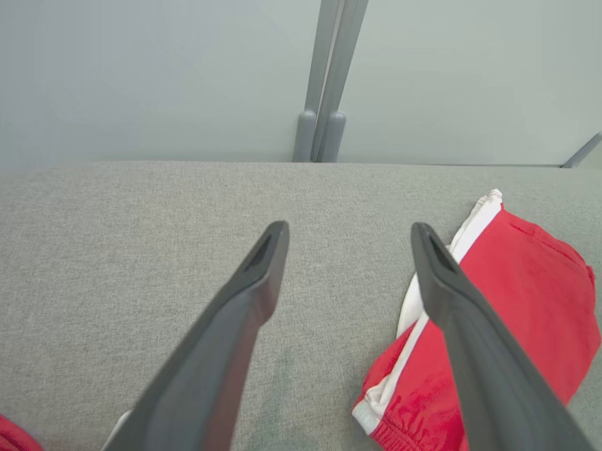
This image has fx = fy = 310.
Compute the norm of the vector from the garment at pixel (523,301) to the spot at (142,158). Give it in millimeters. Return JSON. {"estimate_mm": 723}
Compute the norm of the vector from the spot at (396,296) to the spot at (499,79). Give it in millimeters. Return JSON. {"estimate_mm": 653}
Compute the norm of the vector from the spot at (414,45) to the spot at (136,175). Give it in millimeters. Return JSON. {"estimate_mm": 534}
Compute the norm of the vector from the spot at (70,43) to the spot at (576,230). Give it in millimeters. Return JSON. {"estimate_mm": 798}
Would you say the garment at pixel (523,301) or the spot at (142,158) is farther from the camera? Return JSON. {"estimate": "spot at (142,158)"}
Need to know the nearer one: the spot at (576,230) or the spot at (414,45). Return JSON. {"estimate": "spot at (576,230)"}
